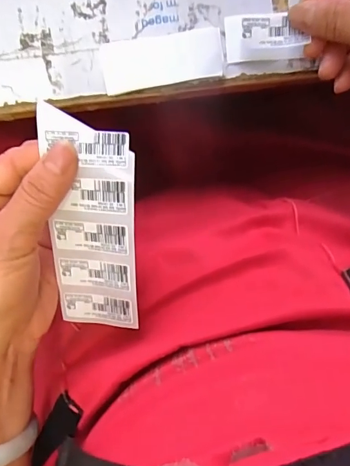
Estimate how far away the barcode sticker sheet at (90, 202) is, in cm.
24.4
